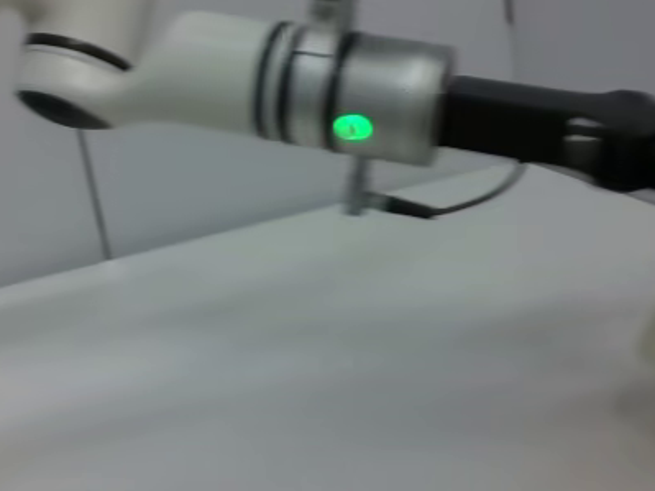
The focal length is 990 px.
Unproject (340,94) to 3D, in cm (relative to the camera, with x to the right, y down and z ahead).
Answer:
(0.6, -6.9, 45.1)

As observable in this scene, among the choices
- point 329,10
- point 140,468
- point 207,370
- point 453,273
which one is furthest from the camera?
point 453,273

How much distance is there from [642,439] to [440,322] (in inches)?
7.10

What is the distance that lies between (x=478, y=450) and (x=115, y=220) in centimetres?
46.8

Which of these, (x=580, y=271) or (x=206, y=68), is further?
(x=580, y=271)

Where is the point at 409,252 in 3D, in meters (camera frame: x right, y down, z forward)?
(0.064, 0.005, 0.774)

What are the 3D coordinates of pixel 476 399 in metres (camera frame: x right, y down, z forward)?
(0.081, 0.084, 0.545)

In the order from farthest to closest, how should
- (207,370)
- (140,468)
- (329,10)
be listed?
(207,370) > (140,468) > (329,10)

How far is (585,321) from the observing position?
2.034 ft

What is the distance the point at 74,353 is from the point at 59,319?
7.2 centimetres

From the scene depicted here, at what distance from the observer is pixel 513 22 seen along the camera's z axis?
930 millimetres

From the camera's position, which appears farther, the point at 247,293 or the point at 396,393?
the point at 247,293

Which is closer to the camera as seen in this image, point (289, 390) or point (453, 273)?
point (289, 390)

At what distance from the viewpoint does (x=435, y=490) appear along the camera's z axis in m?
0.471

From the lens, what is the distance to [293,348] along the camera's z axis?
0.637 m

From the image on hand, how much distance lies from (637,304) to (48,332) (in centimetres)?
40.6

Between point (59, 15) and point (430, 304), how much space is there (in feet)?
1.036

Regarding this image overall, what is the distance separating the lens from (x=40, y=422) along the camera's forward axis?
58.6 cm

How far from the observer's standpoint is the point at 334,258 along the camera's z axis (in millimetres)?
781

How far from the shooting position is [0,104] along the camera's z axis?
2.640 ft

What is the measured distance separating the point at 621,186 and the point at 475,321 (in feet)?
0.711

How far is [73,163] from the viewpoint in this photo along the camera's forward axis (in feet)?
2.753

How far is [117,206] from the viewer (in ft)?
2.833
